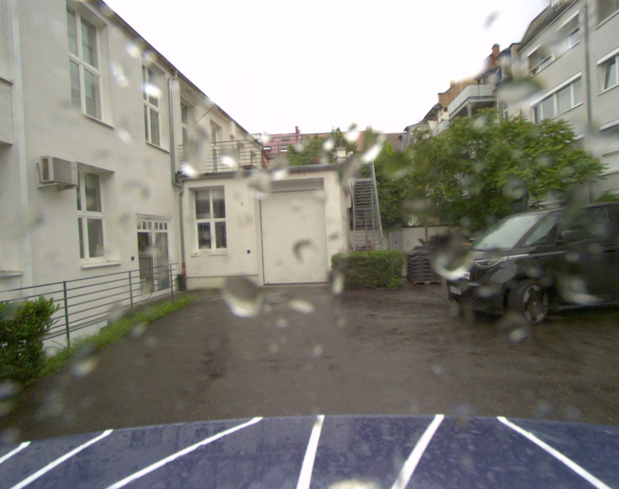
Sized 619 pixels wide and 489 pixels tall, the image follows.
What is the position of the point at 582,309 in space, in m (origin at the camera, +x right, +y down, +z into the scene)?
(4.16, 0.99, 5.24)

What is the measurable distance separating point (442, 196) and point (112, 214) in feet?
45.3

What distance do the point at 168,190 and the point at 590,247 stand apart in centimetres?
1161

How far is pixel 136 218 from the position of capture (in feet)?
34.0

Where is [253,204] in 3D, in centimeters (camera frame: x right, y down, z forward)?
(-189, -139, 1224)

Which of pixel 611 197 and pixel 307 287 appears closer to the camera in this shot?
pixel 307 287

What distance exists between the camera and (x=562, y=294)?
5.29 metres

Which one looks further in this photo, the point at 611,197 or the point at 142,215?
the point at 611,197

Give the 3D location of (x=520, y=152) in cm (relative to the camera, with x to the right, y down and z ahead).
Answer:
(966, -417, 1571)

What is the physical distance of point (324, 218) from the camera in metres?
12.0

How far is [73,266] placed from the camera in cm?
806

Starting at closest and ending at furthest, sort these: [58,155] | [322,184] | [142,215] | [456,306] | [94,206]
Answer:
[456,306] → [58,155] → [94,206] → [142,215] → [322,184]

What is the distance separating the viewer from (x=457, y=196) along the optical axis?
16.6 m

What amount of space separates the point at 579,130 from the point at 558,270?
1668 centimetres

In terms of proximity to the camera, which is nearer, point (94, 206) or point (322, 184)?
point (94, 206)

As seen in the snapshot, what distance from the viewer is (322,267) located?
41.5 ft

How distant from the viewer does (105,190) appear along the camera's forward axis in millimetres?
9500

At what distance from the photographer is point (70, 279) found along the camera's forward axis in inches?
315

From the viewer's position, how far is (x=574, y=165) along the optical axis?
570 inches

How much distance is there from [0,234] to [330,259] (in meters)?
8.27

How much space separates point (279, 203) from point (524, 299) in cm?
904

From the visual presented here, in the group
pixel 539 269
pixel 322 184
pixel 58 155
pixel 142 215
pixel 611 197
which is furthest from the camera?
pixel 611 197

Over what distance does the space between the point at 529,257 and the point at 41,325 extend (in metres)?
6.45
